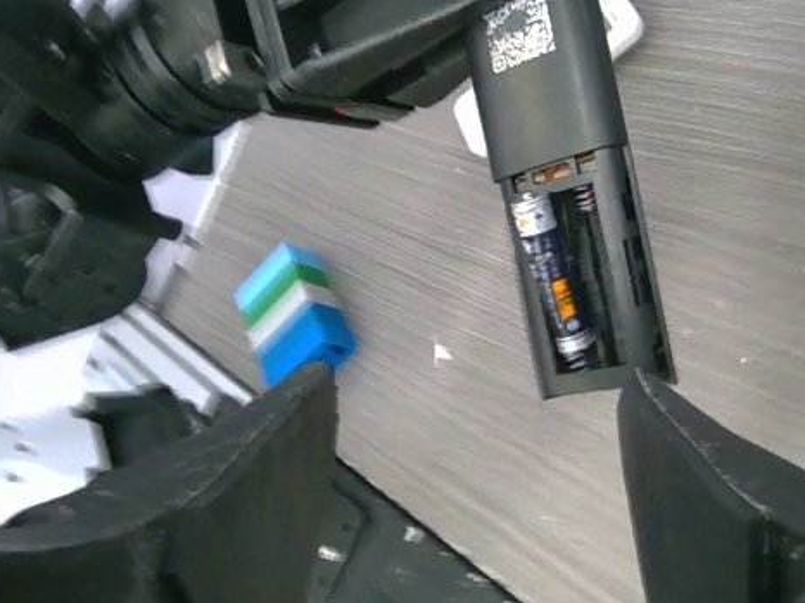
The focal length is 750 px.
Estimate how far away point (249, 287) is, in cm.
57.2
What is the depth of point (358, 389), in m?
0.528
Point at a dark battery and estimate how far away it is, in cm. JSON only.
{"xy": [539, 234], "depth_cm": 19.2}
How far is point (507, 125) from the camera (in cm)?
19.4
